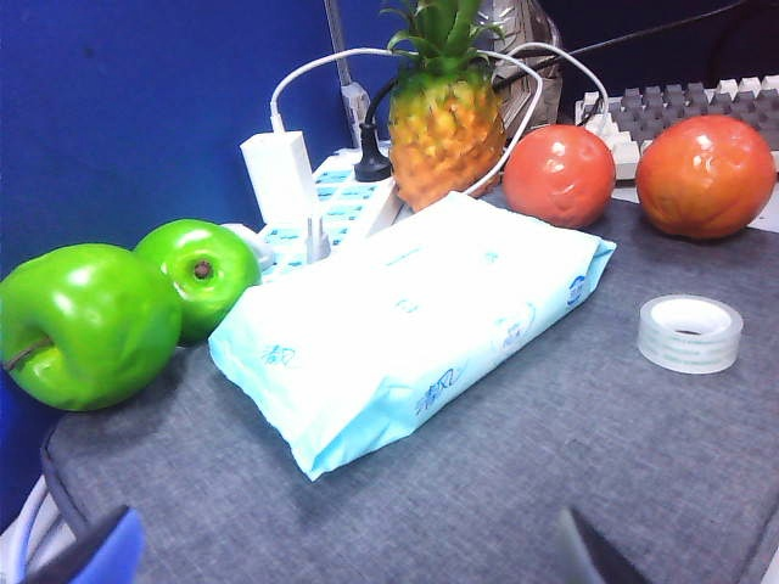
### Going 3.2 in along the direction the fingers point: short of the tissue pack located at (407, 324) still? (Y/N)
Y

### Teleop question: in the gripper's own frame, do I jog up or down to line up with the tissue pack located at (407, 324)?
down

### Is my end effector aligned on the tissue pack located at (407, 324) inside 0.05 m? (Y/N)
N

